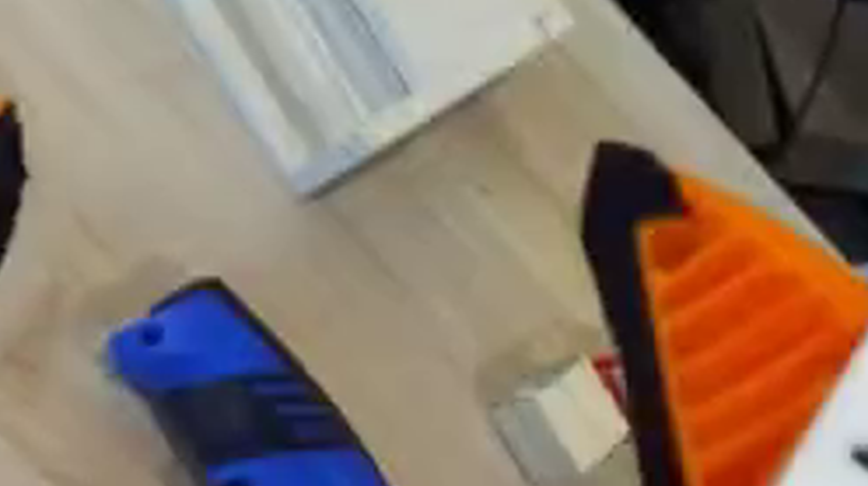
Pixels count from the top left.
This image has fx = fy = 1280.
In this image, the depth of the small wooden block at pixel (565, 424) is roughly 42.9 cm.
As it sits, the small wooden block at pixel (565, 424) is 3.2 cm tall.
